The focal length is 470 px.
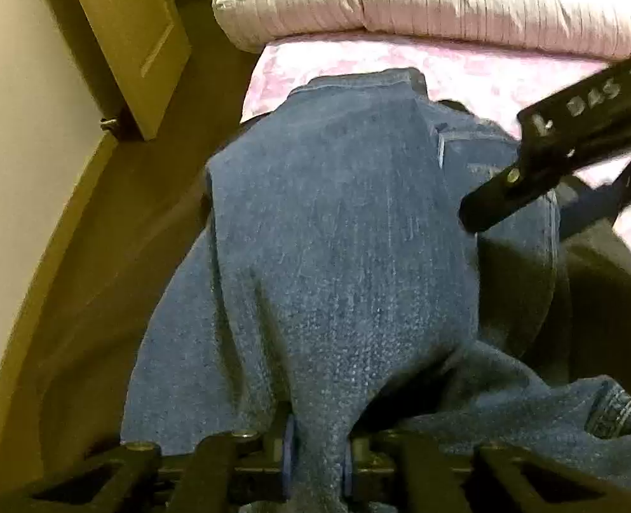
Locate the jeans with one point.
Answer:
[340, 273]

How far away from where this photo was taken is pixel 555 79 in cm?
61.1

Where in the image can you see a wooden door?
[118, 0]

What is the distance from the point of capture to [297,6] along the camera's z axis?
2.442ft

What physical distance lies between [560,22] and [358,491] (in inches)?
30.10

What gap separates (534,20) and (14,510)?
31.65 inches

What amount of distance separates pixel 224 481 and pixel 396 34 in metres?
0.819

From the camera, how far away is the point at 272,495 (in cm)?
9.6

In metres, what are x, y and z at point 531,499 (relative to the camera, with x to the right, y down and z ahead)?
(0.037, 0.040, 0.066)

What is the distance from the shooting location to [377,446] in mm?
102

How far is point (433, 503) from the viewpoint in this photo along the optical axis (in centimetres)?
7.0

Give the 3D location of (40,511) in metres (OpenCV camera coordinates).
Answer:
(-0.046, 0.040, 0.060)

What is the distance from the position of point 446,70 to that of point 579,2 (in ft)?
0.848

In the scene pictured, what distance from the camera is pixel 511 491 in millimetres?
71

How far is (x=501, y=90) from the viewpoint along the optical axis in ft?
1.964

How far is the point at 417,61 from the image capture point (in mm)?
681
